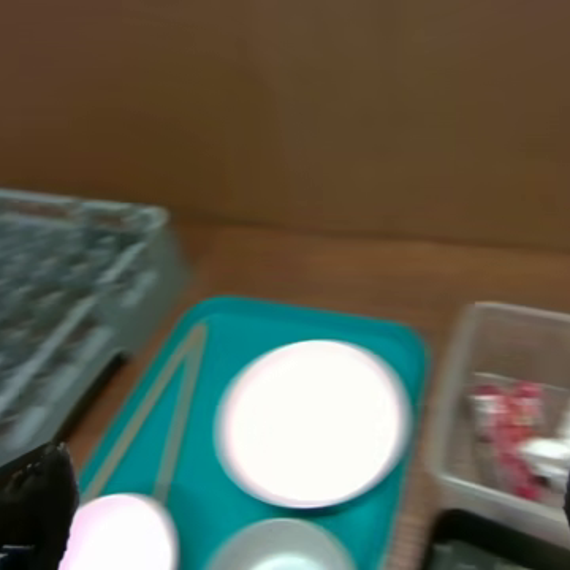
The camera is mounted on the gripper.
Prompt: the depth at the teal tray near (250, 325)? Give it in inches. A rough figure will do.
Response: 25 in, roughly.

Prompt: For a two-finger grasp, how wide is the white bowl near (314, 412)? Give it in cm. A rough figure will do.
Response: My estimate is 19 cm.

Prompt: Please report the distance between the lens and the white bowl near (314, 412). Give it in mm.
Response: 530 mm from the camera.

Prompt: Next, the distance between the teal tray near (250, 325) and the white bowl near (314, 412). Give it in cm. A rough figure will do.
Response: Somewhere around 16 cm.

